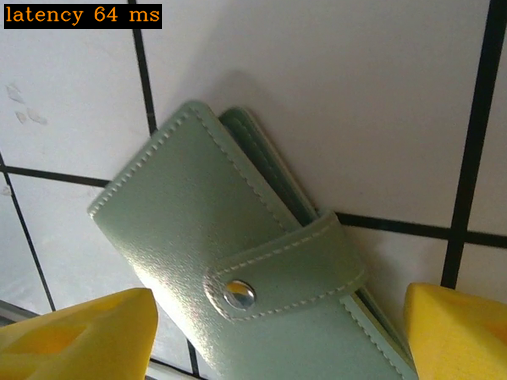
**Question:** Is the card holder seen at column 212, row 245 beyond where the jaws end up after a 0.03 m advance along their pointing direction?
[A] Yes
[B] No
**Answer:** B

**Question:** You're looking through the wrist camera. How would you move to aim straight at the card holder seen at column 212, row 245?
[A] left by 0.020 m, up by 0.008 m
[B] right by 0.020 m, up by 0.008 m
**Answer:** A

